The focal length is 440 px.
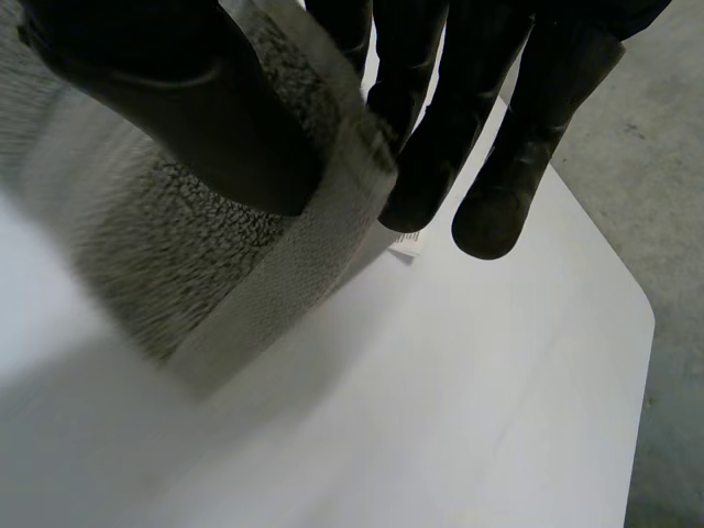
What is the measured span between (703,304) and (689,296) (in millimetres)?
19

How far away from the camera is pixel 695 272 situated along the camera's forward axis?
58.2cm

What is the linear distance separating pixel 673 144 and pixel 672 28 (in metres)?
0.137

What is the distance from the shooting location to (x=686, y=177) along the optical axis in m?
0.551

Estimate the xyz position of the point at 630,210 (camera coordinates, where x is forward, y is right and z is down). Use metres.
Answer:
(0.601, 0.396, -0.070)

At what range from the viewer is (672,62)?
520 mm

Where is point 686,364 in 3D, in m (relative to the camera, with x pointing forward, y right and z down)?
(0.629, 0.496, 0.153)

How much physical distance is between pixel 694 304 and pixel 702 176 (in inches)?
7.02

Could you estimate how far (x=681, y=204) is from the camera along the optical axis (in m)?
0.565

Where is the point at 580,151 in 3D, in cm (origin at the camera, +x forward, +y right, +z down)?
(61.3, 33.0, -15.5)

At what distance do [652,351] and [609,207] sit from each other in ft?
0.764

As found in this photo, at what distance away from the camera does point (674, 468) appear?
2.263 ft

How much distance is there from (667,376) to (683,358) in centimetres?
4.1

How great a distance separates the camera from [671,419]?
66.8 cm

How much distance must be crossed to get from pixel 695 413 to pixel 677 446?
2.83 inches

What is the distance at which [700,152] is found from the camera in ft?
1.754

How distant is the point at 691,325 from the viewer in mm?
607

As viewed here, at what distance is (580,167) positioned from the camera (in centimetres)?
62.0
